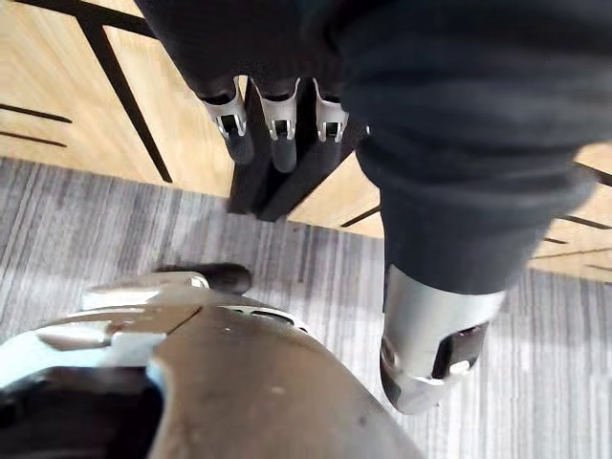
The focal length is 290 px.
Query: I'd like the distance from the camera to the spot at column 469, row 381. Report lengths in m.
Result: 0.758 metres
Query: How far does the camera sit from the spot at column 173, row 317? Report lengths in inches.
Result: 6.4 inches
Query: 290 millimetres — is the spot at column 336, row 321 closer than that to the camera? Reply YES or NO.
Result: NO
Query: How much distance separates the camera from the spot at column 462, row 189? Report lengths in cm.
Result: 5.9 centimetres
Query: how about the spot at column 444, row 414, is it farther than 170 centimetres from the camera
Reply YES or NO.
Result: NO
